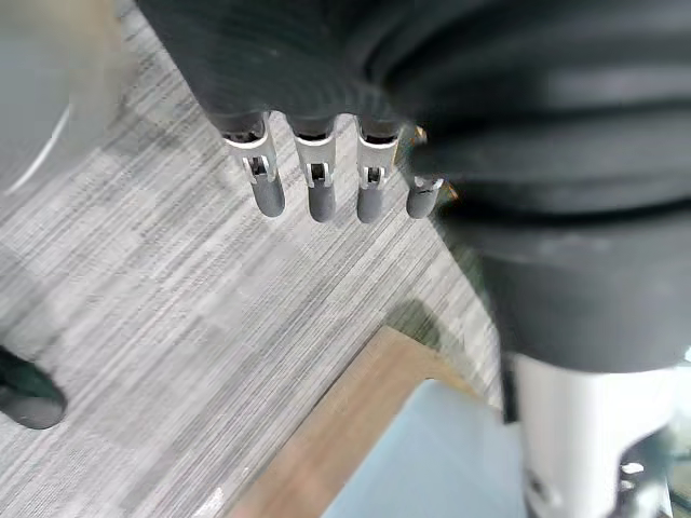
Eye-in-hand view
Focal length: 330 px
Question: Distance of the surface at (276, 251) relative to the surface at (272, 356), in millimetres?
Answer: ~201 millimeters

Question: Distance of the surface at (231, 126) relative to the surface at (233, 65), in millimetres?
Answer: ~42 millimeters

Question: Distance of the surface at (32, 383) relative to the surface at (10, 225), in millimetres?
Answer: ~218 millimeters

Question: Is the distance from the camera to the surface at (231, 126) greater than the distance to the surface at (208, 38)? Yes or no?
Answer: yes

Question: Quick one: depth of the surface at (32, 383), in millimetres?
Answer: ~448 millimeters

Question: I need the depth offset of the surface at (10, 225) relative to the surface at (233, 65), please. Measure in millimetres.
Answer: ~341 millimeters

